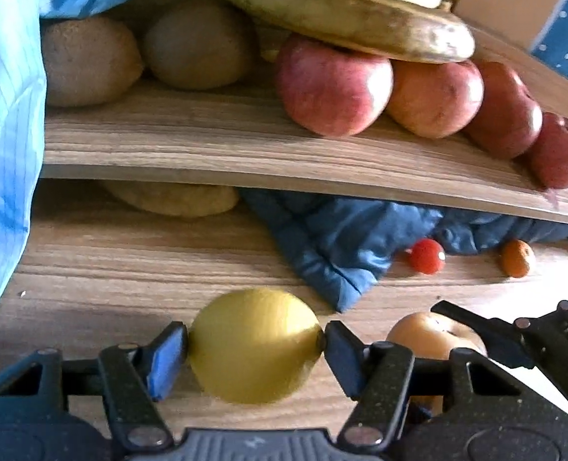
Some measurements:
How much farther into the scene does pixel (477, 57) lie than pixel (142, 43)? Measure in millimetres. Tell me briefly.
Answer:
65 mm behind.
I'd like to know which is nearer the camera: pixel (367, 243) or pixel (124, 381). Answer in a sentence.
Answer:
Pixel (124, 381) is the nearer one.
What is the distance between the camera and pixel (447, 288)? Measure in millimetres. Tell me briefly.
Answer:
Somewhere near 254 mm.
Tell me if pixel (105, 312) is beyond 400 mm from the camera.
Answer:
Nope
